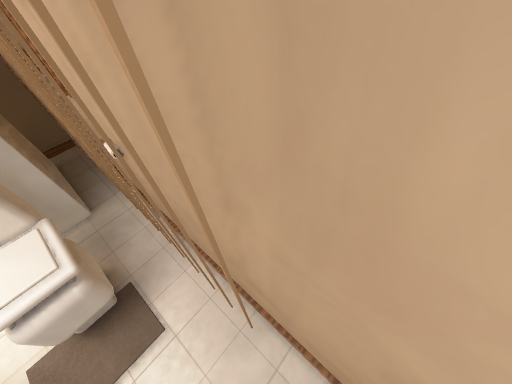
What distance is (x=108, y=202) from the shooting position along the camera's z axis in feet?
7.010

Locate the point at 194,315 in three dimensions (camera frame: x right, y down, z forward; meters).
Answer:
(-0.424, 0.851, 1.482)

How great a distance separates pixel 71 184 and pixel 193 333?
6.810 ft

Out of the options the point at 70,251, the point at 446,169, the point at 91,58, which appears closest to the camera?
the point at 446,169

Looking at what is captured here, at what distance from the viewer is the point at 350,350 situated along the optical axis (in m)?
0.680

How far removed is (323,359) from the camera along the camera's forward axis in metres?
1.091

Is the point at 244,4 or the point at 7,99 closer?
the point at 244,4

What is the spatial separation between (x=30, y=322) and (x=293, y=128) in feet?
5.207

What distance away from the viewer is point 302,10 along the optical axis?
0.178 metres

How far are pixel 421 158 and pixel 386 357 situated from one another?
0.566 m

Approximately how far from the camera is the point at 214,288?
4.986ft

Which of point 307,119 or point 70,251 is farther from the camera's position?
point 70,251

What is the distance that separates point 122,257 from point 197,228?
3.314ft

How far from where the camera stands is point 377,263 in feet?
1.043

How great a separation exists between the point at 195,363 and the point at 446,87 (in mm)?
1699

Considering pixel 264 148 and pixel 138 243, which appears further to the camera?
pixel 138 243

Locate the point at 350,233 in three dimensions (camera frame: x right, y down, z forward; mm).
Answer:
(139, 61, 317)

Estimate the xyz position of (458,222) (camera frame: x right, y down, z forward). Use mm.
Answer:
(188, 28, 200)

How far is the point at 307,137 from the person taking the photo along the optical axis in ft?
0.849

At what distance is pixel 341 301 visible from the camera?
49.2 centimetres

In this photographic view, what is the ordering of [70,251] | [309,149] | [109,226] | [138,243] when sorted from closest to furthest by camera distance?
1. [309,149]
2. [70,251]
3. [138,243]
4. [109,226]

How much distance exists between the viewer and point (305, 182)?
1.030 ft

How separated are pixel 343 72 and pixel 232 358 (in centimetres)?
162.0
